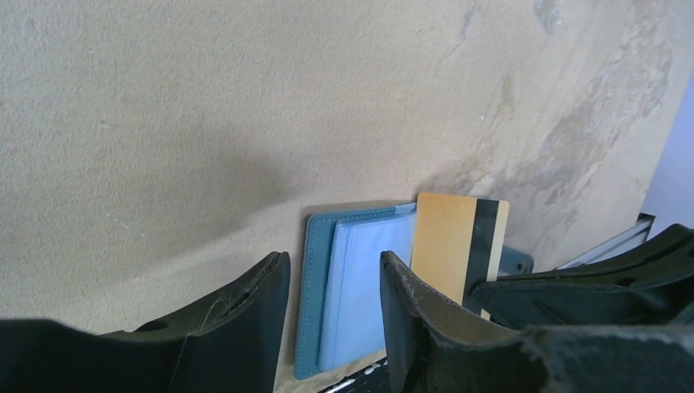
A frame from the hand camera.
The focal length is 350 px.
**Check which of the point at 372,130 and the point at 78,269 is farther from the camera.
1: the point at 372,130 2: the point at 78,269**
1

**Checking: how far is the point at 636,184 from my camera right now?
1: 826 mm 2: 459 mm**
2

**Find the depth of the point at 501,57.
1: 228 mm 2: 161 mm**
1

**How far off is the point at 458,291 from whoever took this picture?
1: 226 mm 2: 383 mm**
1

**distance from camera to the point at 486,217?
1: 210 mm 2: 138 mm**
1

**How far back from the lens is the point at 478,108?
1: 477 mm 2: 231 mm**
2

**how far the point at 636,184 from the point at 78,269
1: 333 mm 2: 582 mm**
2

